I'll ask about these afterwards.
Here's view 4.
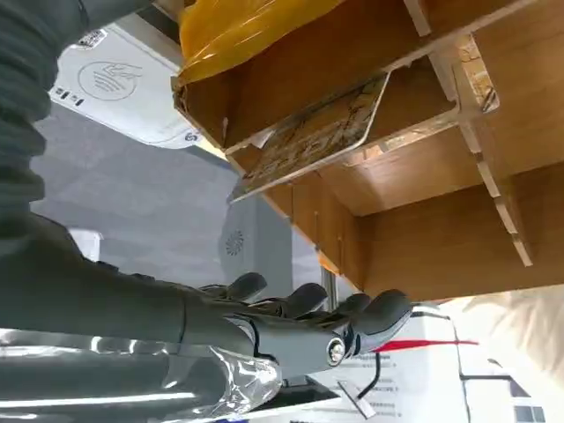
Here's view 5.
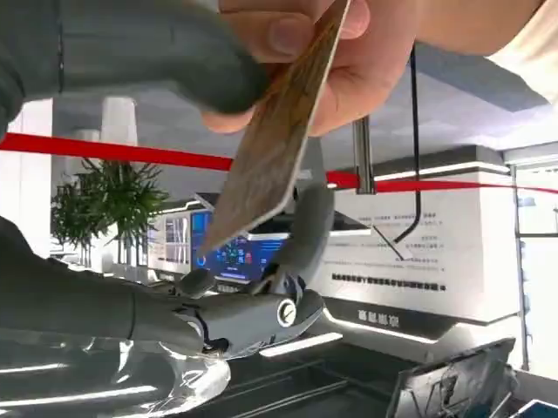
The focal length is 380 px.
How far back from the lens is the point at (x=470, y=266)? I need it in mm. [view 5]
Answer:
4988 millimetres
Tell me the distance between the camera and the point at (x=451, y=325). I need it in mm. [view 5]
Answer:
5084 millimetres
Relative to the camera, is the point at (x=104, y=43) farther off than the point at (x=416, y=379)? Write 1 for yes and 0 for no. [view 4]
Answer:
0
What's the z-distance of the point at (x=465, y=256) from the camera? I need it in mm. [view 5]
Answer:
5044 millimetres
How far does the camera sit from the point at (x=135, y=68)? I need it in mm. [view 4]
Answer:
208 millimetres
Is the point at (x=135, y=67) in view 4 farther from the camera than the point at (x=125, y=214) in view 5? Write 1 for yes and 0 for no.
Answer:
0
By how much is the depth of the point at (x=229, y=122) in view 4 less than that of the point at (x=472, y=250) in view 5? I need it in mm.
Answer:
4799 millimetres
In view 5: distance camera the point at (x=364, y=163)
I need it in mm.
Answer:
1450 millimetres
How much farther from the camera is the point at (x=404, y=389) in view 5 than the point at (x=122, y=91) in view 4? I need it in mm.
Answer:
2101 millimetres
